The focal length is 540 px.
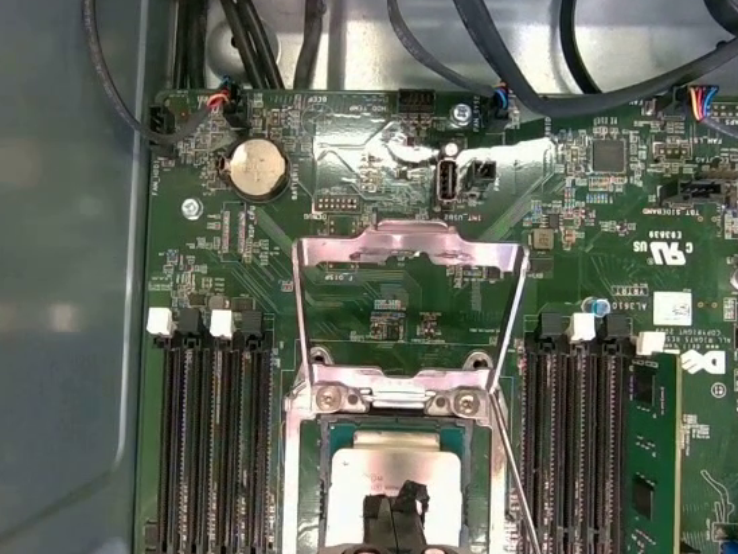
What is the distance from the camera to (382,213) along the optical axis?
19.0cm

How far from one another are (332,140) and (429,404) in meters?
0.10

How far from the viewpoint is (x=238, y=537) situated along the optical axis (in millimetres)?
180

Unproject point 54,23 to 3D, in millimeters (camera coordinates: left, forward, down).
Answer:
(81, 137, -66)

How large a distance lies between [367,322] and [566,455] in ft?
0.27

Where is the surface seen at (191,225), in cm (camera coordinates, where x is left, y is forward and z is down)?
(6.4, 19.0, -1.8)

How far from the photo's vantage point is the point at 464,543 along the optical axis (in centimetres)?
17.5

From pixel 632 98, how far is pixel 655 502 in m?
0.13

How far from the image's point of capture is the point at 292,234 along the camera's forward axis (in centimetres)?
19.0

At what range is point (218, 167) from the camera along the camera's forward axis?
0.19 metres

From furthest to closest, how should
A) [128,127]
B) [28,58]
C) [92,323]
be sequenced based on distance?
[128,127]
[92,323]
[28,58]

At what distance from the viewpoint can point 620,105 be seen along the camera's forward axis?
19.2cm

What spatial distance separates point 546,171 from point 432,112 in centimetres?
4.5

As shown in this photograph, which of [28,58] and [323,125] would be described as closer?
[28,58]

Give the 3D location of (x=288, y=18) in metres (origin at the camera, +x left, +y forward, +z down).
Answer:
(0.032, 0.213, -0.103)

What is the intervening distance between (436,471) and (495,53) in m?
0.13

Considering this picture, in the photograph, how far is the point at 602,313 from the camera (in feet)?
0.58

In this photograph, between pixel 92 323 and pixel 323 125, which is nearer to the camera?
pixel 92 323

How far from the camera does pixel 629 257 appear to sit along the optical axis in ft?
0.61

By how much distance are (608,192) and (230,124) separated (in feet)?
0.45

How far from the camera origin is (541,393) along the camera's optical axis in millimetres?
181

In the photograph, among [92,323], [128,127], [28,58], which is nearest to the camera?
[28,58]
